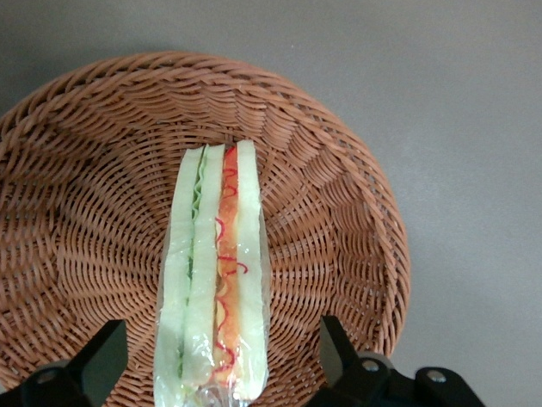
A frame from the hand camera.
* **estimated depth of pixel [234, 72]:** 18.3 centimetres
* **depth reading for the sandwich seen at [218, 274]:** 16.6 centimetres
* **deeper object, pixel [289, 284] vs pixel [261, 379]:** pixel [289, 284]
* **pixel [445, 229] depth value:** 26.7 centimetres
* **pixel [410, 170] distance from viewpoint:** 25.5 centimetres
* **depth at pixel [52, 187]:** 23.3 centimetres
